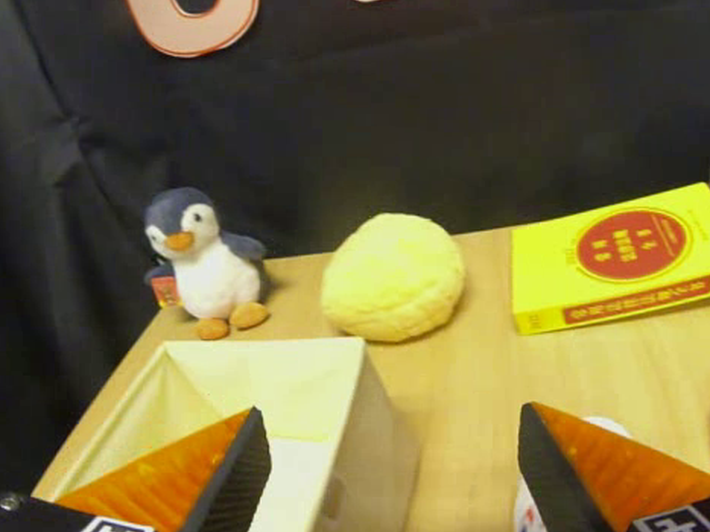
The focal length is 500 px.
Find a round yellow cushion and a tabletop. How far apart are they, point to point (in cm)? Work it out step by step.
Round yellow cushion: at (394, 277), depth ≈ 50.6 cm
Tabletop: at (462, 376), depth ≈ 46.7 cm
Gap across the image ≈ 13.0 cm
Depth gap = 50.6 - 46.7 = 3.9 cm
Distance = sqrt(gap across the image^2 + depth gap^2) = sqrt(13.0^2 + 3.9^2) = 13.6 cm
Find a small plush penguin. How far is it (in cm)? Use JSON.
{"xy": [204, 262], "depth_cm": 63.6}
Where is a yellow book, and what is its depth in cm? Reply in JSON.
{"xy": [630, 254], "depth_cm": 48.6}
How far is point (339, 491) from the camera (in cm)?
23.0
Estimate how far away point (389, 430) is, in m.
0.327
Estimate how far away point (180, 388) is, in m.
0.400
